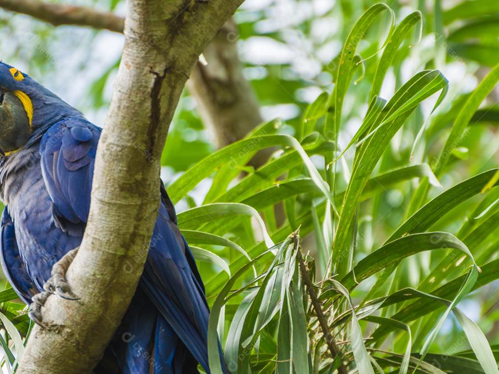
<question>gripper aperture needed for the green leaf at pixel x=376, y=151? Answer in a sentence.</question>
<answer>The breadth of the green leaf at pixel x=376, y=151 is about 0.1 feet.</answer>
